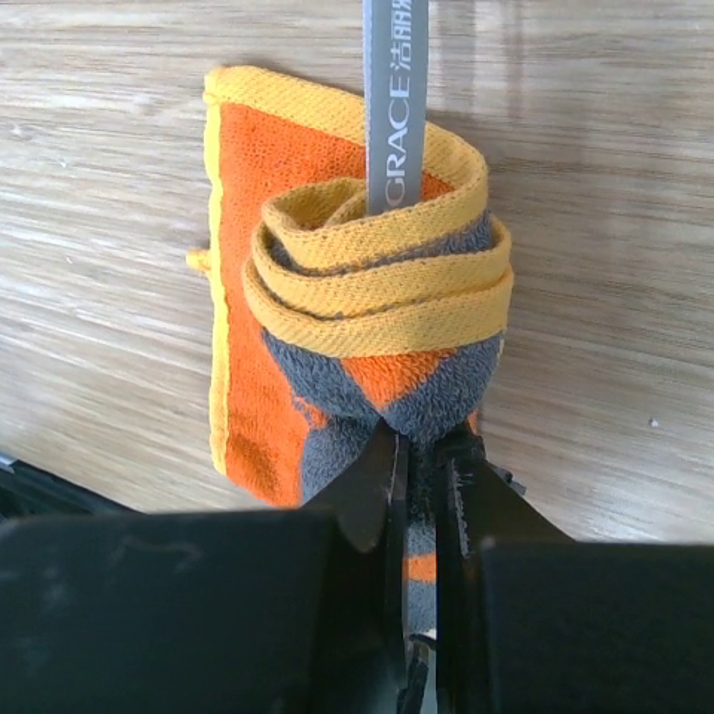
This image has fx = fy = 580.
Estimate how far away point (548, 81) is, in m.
0.120
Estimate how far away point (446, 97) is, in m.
0.130
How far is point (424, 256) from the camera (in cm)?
11.2
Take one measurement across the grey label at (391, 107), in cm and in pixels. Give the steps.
Real size ≈ 1.1 cm
Edges: (366, 107), (424, 107)
Size in pixels = 424 − 366 = 58 px
